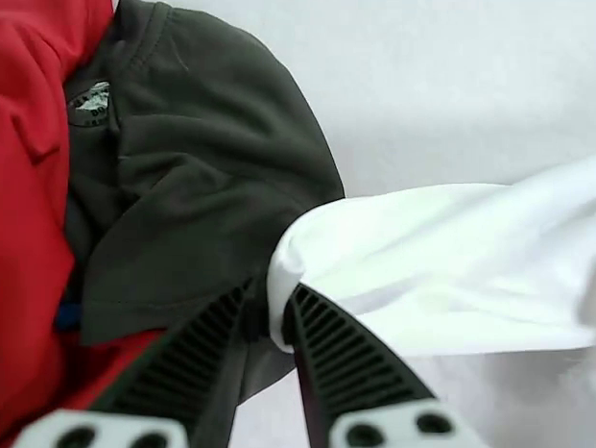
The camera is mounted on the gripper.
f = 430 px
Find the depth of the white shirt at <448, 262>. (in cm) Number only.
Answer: 17.5
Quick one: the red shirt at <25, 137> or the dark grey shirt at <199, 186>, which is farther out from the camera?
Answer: dark grey shirt
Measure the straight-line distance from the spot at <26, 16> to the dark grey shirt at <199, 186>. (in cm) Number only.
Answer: 11.6
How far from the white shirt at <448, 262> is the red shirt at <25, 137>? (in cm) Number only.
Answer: 16.4
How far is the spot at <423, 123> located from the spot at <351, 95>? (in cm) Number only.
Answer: 4.1
